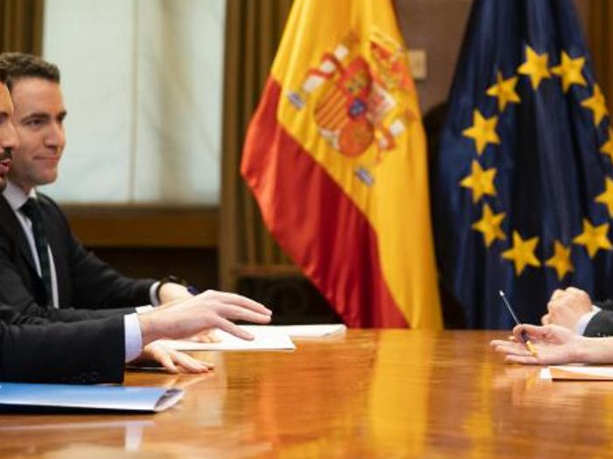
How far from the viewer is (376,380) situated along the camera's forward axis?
7.72 feet

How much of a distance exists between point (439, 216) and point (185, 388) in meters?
2.44

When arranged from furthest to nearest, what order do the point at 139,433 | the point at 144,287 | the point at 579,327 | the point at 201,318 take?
1. the point at 144,287
2. the point at 579,327
3. the point at 201,318
4. the point at 139,433

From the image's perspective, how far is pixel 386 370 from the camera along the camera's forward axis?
2.50m

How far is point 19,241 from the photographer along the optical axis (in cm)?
338

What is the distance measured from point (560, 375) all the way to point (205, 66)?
3.06 meters

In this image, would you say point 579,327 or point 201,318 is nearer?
point 201,318

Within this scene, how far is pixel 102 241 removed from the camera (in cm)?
514

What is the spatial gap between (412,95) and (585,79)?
59 centimetres

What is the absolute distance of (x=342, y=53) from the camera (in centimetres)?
454

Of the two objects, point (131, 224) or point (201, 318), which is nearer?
point (201, 318)

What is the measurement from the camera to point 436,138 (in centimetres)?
489

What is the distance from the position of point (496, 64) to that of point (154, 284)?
154 centimetres

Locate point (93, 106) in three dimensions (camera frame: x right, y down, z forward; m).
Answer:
(-0.84, -0.49, 5.20)

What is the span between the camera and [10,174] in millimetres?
3536

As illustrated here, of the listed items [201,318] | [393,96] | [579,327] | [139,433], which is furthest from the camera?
[393,96]

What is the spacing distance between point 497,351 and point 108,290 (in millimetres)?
1395

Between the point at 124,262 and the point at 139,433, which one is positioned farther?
the point at 124,262

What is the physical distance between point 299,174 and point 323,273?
1.15 ft

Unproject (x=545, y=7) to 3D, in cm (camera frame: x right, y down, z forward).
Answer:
(83, -77, 448)

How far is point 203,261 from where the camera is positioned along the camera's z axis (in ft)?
17.1

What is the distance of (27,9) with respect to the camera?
5.13 meters

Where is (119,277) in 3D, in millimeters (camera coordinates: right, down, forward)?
(-552, 142, 3886)
